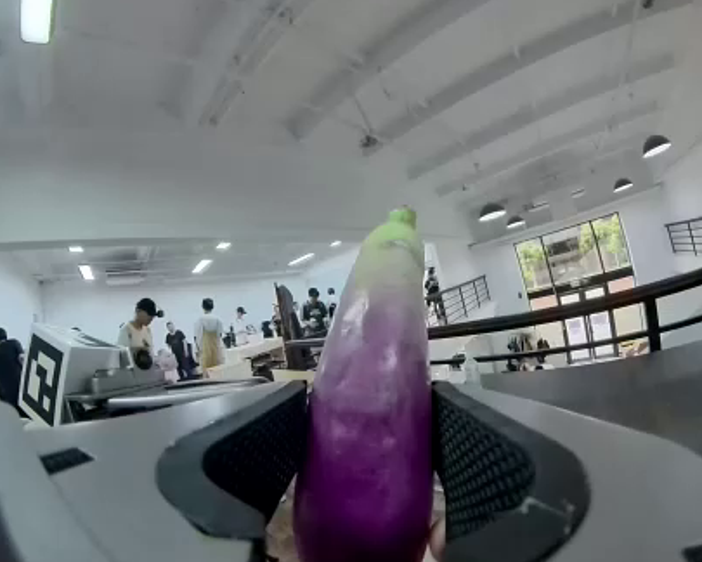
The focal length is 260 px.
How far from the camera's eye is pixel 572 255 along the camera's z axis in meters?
6.53

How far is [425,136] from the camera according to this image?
4.20m

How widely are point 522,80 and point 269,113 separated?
12.357 feet

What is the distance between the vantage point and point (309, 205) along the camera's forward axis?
3413 millimetres

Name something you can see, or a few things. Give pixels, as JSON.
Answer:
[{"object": "table", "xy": [664, 405]}]

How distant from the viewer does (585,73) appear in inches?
96.50

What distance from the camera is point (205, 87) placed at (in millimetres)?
1930

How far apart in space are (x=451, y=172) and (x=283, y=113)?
13.455 feet

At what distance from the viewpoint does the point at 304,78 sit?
7.893 feet

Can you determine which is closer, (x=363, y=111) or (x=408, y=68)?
(x=408, y=68)

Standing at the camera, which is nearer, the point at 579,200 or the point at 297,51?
the point at 297,51

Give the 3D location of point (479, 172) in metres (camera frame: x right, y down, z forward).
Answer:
(3.072, -2.578, 5.507)

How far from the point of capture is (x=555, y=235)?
6710 mm

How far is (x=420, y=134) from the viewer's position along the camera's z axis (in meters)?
4.11

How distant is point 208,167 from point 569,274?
9435mm

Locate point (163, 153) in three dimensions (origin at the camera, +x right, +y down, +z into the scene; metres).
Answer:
(-1.884, -1.204, 2.136)

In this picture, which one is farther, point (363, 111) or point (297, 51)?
point (363, 111)

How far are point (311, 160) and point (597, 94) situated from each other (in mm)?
5087
